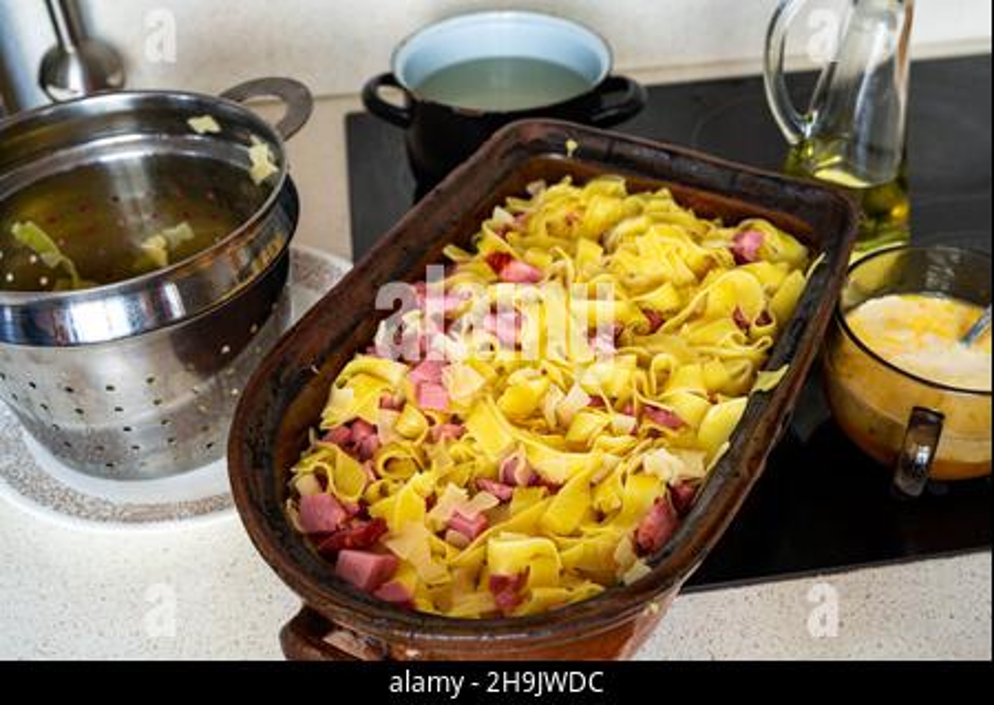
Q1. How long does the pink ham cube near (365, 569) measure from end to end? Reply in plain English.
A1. The longest visible dimension of the pink ham cube near (365, 569) is 1.1 in.

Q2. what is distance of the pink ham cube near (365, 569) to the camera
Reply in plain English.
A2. From the lens, the pink ham cube near (365, 569) is about 29.9 in away.

